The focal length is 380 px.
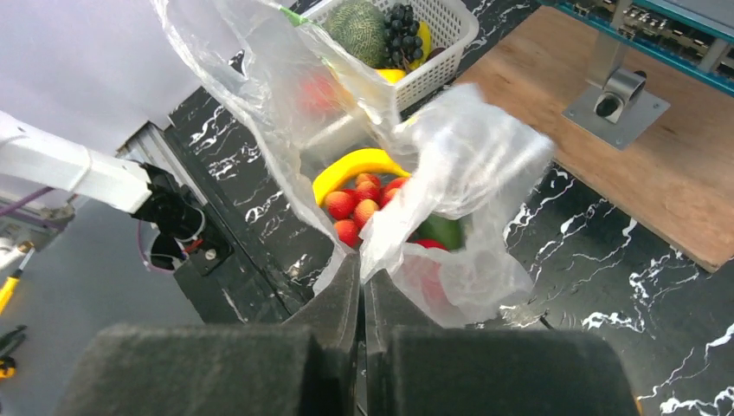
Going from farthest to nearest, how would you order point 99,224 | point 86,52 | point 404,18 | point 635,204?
1. point 99,224
2. point 86,52
3. point 404,18
4. point 635,204

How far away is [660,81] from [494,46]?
24.9cm

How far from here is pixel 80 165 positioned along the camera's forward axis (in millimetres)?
465

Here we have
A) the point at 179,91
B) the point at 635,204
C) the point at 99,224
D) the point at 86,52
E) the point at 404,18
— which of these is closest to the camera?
the point at 635,204

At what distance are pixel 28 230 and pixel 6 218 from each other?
0.160ft

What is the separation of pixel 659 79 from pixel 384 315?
2.134 ft

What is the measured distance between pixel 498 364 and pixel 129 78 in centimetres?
91.4

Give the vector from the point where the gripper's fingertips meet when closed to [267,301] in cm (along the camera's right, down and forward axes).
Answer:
(-15.6, 12.2, 44.2)

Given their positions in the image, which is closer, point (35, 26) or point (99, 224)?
point (35, 26)

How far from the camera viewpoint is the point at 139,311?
2.136 ft

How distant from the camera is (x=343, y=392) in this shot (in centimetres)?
5.5

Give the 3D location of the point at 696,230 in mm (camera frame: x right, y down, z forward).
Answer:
(401, 23, 453)

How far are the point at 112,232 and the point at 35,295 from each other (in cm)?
19.4

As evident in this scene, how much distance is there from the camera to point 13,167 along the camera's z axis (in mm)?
417

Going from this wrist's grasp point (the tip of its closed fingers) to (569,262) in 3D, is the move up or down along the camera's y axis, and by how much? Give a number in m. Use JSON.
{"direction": "down", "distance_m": 0.047}

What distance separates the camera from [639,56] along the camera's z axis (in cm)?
55.8

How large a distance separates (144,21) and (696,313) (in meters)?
0.972

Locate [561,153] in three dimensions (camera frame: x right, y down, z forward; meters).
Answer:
(0.279, -0.083, 0.537)

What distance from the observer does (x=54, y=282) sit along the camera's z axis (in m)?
0.736

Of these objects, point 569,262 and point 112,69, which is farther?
point 112,69

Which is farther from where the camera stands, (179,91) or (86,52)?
(179,91)

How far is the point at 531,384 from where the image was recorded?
0.031m

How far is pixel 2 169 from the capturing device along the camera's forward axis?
0.411 metres

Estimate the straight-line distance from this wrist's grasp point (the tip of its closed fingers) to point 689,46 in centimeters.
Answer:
27.5

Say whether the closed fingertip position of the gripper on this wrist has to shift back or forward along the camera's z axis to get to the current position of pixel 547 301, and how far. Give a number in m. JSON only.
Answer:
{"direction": "forward", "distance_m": 0.329}

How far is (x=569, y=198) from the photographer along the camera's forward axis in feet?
1.705

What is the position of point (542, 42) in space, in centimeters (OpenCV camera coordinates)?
(28.9, -27.9, 61.5)
